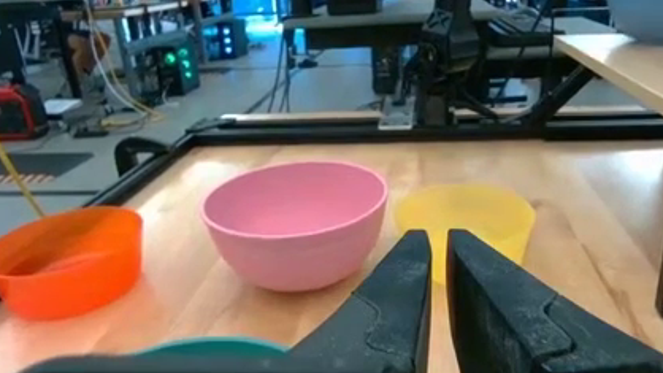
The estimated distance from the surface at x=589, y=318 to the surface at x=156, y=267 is eighteen inches.
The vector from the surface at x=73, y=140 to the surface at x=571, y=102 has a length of one hundred forty-eight inches.
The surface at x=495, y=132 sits twenty-eight inches from the camera.
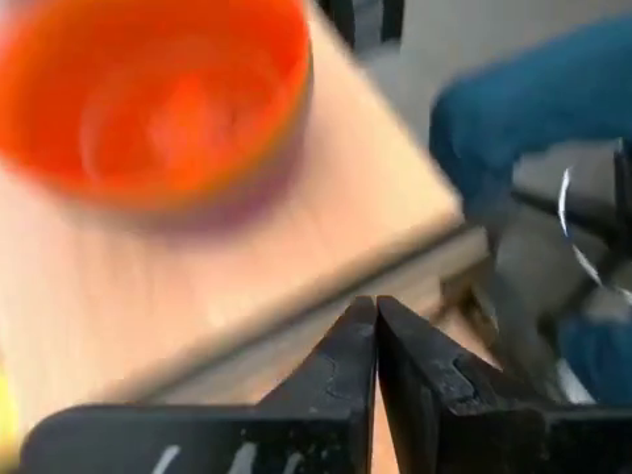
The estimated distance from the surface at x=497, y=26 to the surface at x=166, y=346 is sixty inches.
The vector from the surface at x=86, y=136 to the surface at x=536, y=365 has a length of eleven inches.
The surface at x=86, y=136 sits seven inches from the camera.
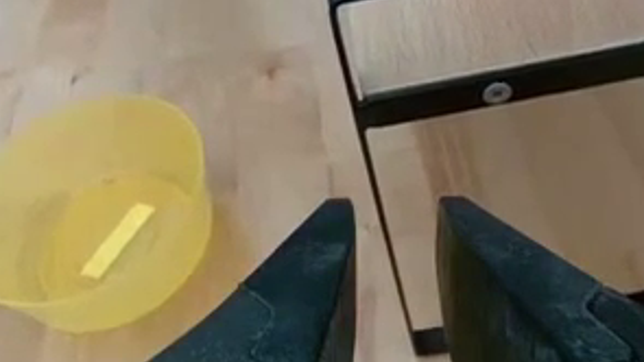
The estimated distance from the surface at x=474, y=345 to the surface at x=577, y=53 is four inches.
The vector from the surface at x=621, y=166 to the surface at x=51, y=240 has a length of eleven inches.
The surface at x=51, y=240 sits fourteen inches from the camera.
